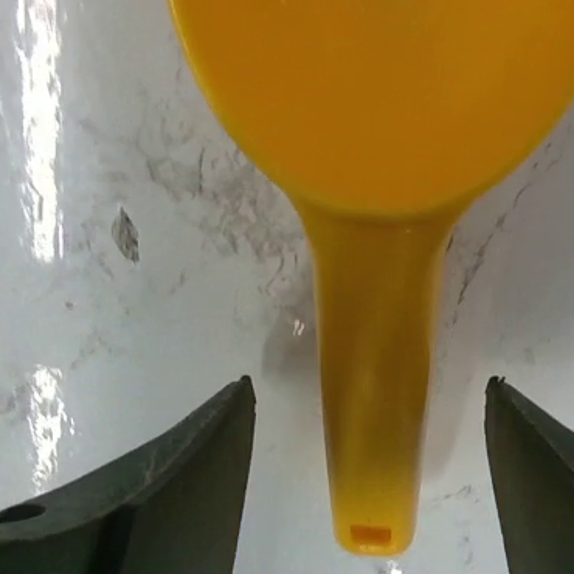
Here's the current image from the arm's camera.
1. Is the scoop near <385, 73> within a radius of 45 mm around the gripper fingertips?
no
